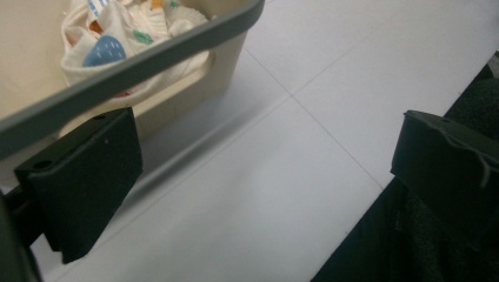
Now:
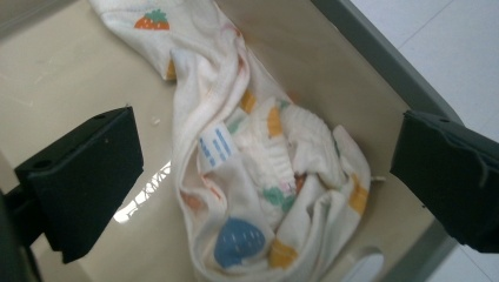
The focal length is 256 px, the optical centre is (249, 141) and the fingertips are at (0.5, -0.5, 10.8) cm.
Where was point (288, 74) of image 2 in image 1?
out of view
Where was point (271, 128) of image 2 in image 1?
[153, 4]
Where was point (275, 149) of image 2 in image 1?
[155, 18]
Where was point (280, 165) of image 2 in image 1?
[157, 27]
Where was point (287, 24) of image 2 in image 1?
out of view
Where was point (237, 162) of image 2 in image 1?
[111, 5]
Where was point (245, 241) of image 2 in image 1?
[106, 49]
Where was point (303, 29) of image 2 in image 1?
out of view
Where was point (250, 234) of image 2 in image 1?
[110, 44]
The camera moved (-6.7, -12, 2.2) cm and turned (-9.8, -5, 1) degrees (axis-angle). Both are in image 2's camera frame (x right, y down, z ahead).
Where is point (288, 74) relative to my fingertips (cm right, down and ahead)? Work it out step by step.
Same point in image 1: out of view, so can't triangulate
Depth ≈ 17.1 cm
Right of the camera = (x - centre x) × depth / focal length = (288 - 249) × 17.1 / 256 = 2.6 cm
Down from the camera = (y - centre y) × depth / focal length = (74 - 141) × 17.1 / 256 = -4.5 cm
Offset = (right, down, depth) - fingertips = (2.6, -4.5, 17.1) - (0.5, -0.5, 10.8) = (2.1, -4.0, 6.3) cm
If I closed now, would that point be between the fingertips? no
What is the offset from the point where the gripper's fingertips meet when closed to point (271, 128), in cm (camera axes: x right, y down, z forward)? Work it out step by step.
Same point in image 1: (153, 4)
Lens distortion: small
With the camera's turn undone = (153, 4) rotated by (9.8, 5, -1) degrees = (165, -51)
Disparity in y = -51 - 128 = -179 px
Pixels from centre = -51 - 141 = -192 px
Depth = (focal length × move down - pixels from centre × move ahead) / disparity = (256 × (-12) - (-192) × 2.2) / (-179) = (-3072 - (-422.4)) / (-179) = -2649.6 / (-179) = 14.8 cm
Right of the camera = (x - centre x) × depth / focal length = (271 - 249) × 14.8 / 256 = 1.3 cm
Down from the camera = (y - centre y) × depth / focal length = (128 - 141) × 14.8 / 256 = -0.8 cm
Offset = (right, down, depth) - fingertips = (1.3, -0.8, 14.8) - (0.5, -0.5, 10.8) = (0.8, -0.3, 4.0) cm
If I closed now, would that point be between the fingertips? no
